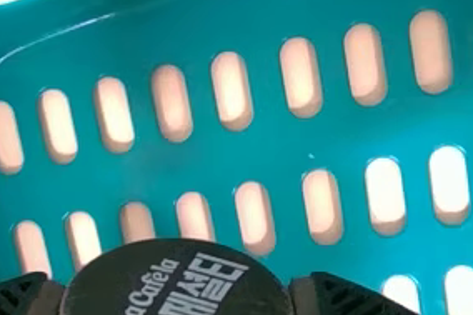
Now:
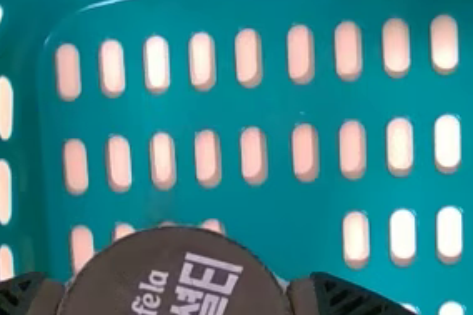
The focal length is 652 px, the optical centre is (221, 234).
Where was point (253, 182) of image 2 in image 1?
[259, 251]
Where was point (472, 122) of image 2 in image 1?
out of view
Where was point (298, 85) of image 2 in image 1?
[303, 120]
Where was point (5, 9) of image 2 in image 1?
out of view
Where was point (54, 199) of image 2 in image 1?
hidden
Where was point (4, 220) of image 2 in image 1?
out of view
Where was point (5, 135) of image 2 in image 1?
out of view
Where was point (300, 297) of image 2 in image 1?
on the gripper
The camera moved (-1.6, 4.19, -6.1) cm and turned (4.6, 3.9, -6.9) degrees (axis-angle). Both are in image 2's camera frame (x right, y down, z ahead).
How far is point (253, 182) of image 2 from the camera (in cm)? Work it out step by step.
Match in image 1: (259, 251)
Lens distortion: small
With the camera's turn undone = (259, 251) rotated by (-4.6, -3.9, 6.9) degrees = (209, 305)
Shift in y = 305 − 182 = 123 px
Pixels from centre = 305 − 234 = 71 px
Depth = (focal length × move down − pixels from centre × move ahead) / shift = (652 × 4.19 − 71 × (-6.1)) / 123 = (2731.88 − (-433.1)) / 123 = 3164.98 / 123 = 25.7 cm
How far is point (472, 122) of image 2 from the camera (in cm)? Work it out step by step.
Match in image 1: out of view, so can't triangulate
Depth by eye ≈ 24.8 cm
